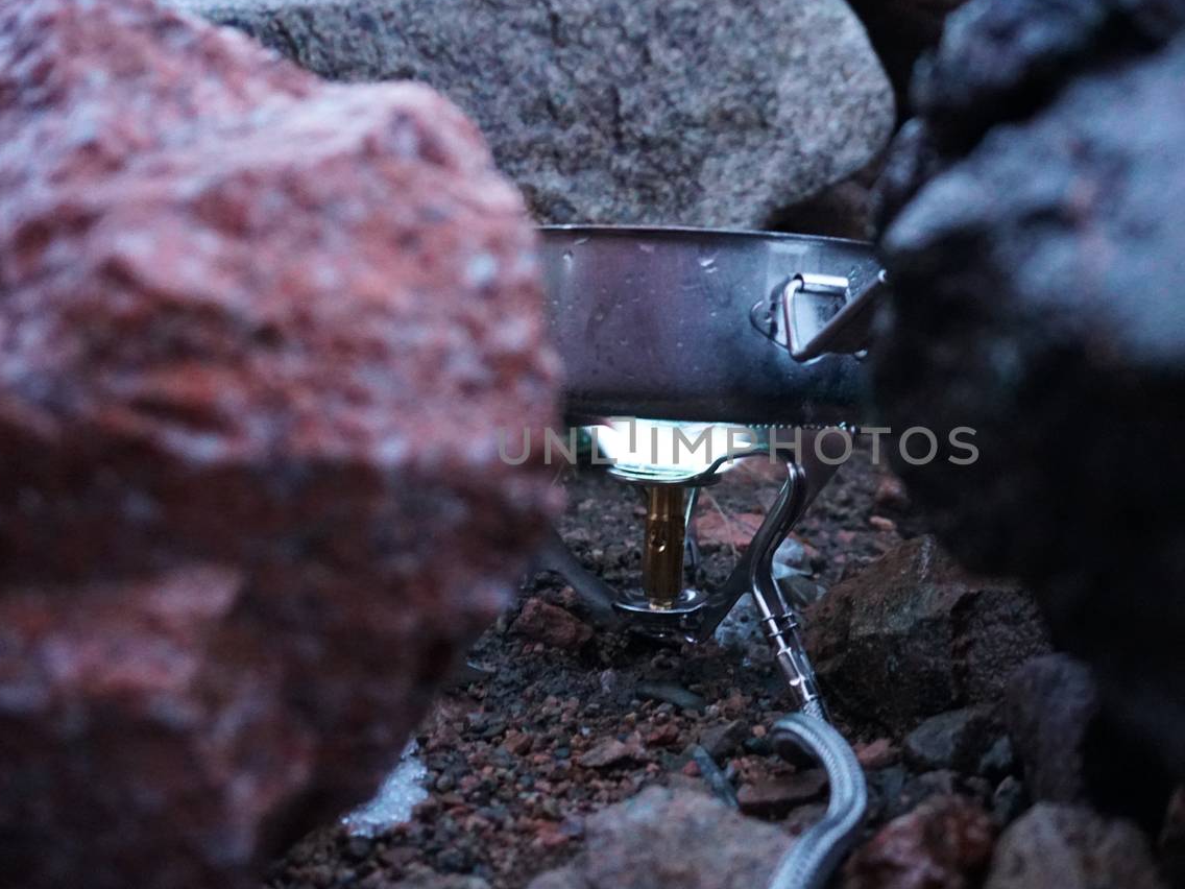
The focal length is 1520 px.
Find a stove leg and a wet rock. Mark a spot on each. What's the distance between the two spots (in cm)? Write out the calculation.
Stove leg: at (778, 601), depth ≈ 54.5 cm
Wet rock: at (920, 637), depth ≈ 51.8 cm
Offset across the image ≈ 4.8 cm
Depth offset = 54.5 − 51.8 = 2.7 cm
Straight-line distance = √(offset across the image² + depth offset²) = √(4.8² + 2.7²) = 5.5 cm
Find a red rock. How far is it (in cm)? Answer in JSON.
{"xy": [1072, 863], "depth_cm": 37.7}
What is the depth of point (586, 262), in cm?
51.6
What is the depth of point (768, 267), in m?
0.508
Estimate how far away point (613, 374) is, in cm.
51.8
